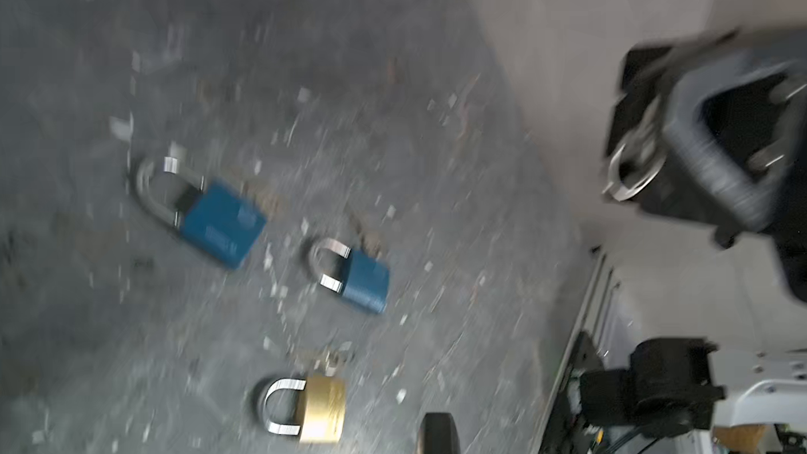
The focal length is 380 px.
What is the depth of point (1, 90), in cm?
17.1
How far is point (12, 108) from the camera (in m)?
0.173
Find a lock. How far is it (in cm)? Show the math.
Position in the image: (221, 224)
Edge pixels: (179, 232), (213, 179)
Apparent size = √((213 - 179)² + (232 - 179)²) = 63 px
Physical size ≈ 3.5 cm
Distance = focal length · physical size / apparent size = 380 · 3.5 / 63 = 21.1 cm
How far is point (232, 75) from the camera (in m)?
0.255
